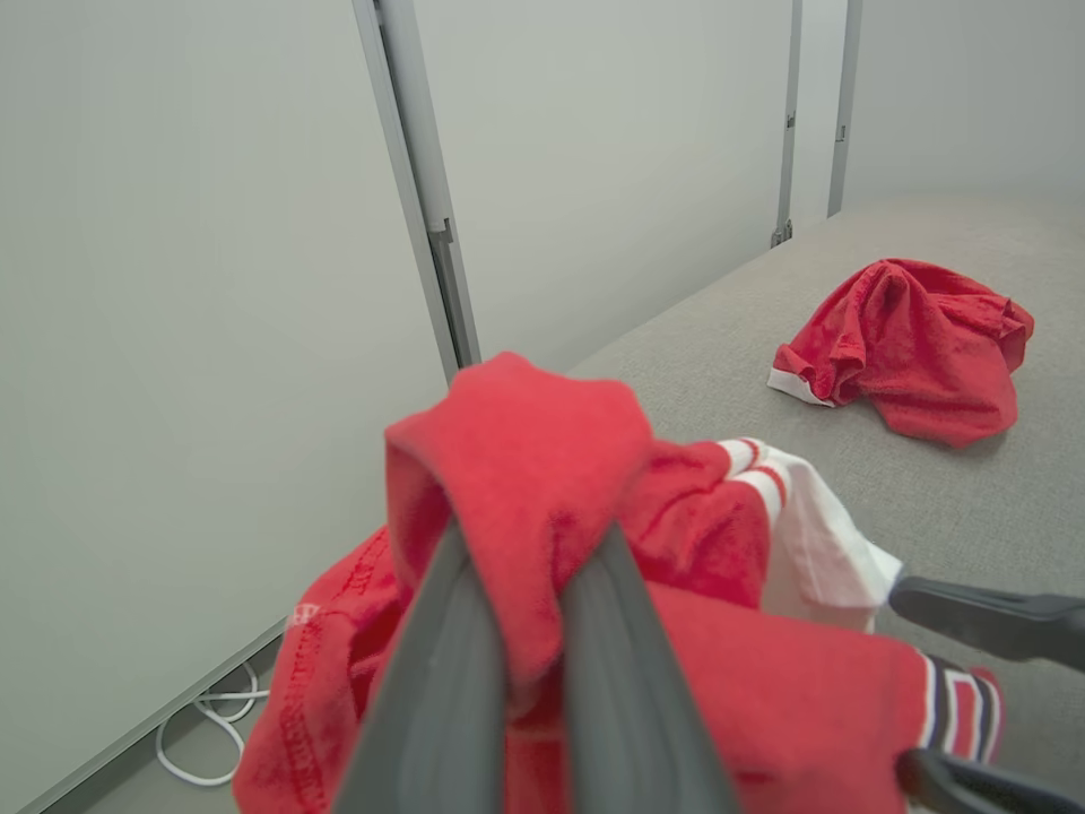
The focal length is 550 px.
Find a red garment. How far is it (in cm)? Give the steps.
Pixel: (911, 340)
Edge pixels: (885, 419), (937, 266)
Size in pixels = √((937 − 885)² + (419 − 266)²) = 162 px
True size ≈ 13.7 cm
Distance from the camera = focal length × true size / size in pixels = 550 × 13.7 / 162 = 46.5 cm
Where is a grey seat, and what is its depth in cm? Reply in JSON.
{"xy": [1031, 512], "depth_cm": 36.5}
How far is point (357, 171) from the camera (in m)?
0.65
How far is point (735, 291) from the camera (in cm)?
74.9
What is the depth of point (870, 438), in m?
0.45
